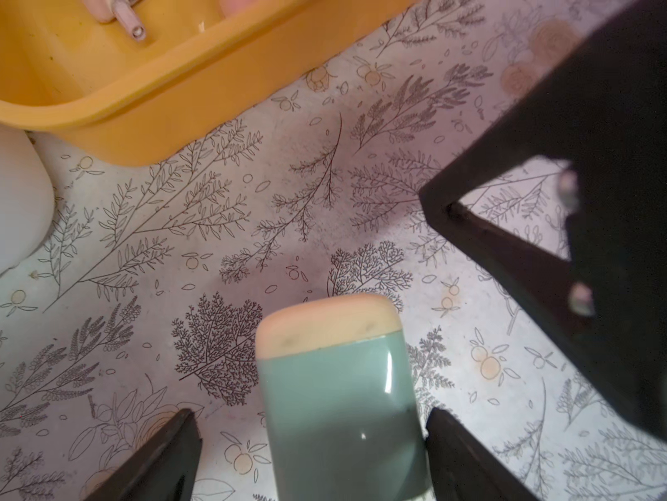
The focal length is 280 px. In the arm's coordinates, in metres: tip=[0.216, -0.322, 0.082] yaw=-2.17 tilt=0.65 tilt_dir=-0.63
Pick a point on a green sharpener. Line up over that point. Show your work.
Green sharpener: at (337, 403)
Spot straight below the gripper: (315, 417)
Gap right in the picture ≈ 0.006 m
Gap up in the picture ≈ 0.009 m
Picture right, in the arm's axes = (cos(yaw), sin(yaw)) = (cos(-2.17), sin(-2.17)) = (-0.564, -0.826)
Picture up, in the arm's axes = (-sin(yaw), cos(yaw)) = (0.826, -0.564)
Move = gap right * picture right + gap up * picture up = 0.006 * (-0.564, -0.826) + 0.009 * (0.826, -0.564) = (0.004, -0.010) m
Target = tip + move = (0.216, -0.322) + (0.004, -0.010) = (0.220, -0.332) m
Length of the move = sqrt(0.004^2 + (-0.010)^2) = 0.011 m
Lined up to begin with (within 0.02 m)? 0.011 < 0.02, so yes
